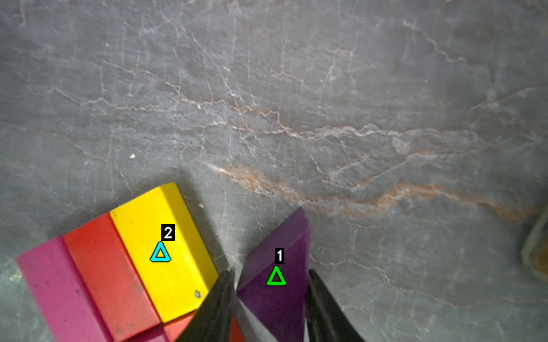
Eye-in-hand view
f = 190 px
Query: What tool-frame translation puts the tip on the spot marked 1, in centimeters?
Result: Right: 0.3 cm; up: 1.4 cm; back: 0.8 cm.
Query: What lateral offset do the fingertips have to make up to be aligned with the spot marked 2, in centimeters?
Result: Left: 5.5 cm.
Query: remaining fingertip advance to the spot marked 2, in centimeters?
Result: 0.6 cm.
